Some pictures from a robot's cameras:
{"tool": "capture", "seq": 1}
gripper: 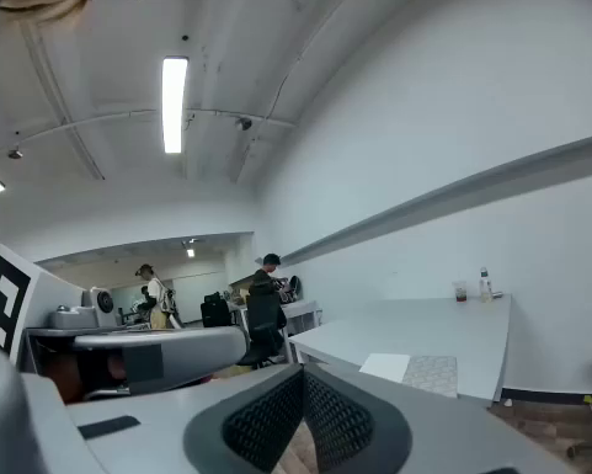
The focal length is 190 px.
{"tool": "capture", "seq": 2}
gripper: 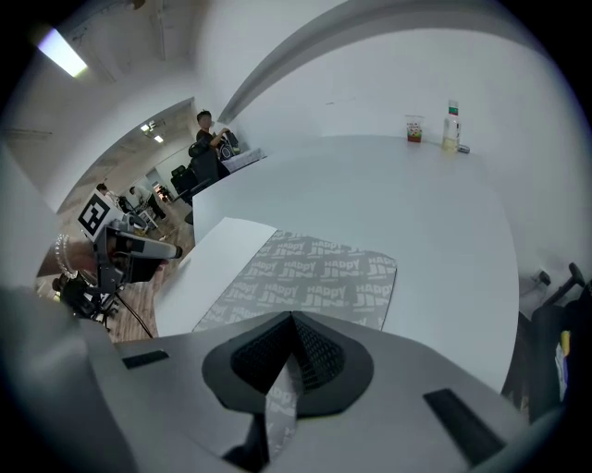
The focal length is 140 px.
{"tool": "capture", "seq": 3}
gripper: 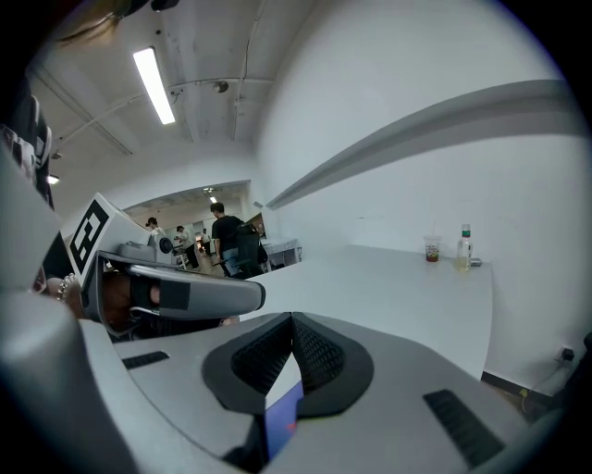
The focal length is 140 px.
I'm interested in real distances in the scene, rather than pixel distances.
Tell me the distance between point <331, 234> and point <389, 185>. About 0.78m
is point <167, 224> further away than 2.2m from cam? Yes
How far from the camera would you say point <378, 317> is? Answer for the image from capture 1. About 1.06m
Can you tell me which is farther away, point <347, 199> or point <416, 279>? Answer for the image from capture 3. Point <347, 199>
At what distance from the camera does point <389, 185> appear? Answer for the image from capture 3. About 0.77m
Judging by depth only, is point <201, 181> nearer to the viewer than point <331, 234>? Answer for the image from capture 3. No
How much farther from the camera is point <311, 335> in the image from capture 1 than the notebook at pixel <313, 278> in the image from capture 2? 0.85m
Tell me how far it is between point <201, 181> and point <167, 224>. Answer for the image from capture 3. About 3.59m
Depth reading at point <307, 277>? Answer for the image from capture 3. About 0.72m
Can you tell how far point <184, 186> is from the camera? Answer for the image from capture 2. About 2.48m
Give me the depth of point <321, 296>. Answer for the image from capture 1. About 2.37m
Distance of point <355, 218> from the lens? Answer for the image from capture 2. About 0.18m
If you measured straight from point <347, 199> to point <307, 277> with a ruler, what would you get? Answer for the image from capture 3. About 0.80m
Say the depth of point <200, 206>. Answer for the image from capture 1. About 3.16m
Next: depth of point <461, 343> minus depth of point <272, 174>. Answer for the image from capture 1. About -2.67m
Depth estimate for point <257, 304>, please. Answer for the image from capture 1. About 2.04m
